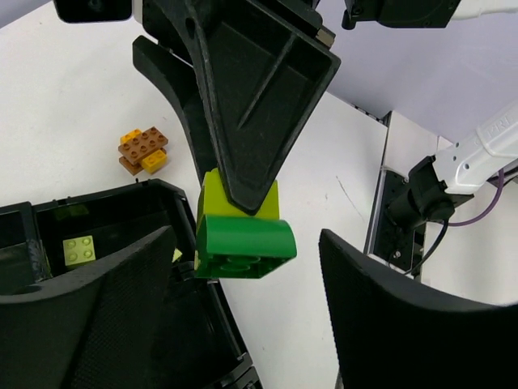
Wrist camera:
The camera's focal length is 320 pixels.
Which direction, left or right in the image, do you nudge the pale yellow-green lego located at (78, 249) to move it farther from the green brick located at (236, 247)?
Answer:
Left
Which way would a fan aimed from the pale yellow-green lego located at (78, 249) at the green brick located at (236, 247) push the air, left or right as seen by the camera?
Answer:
Right
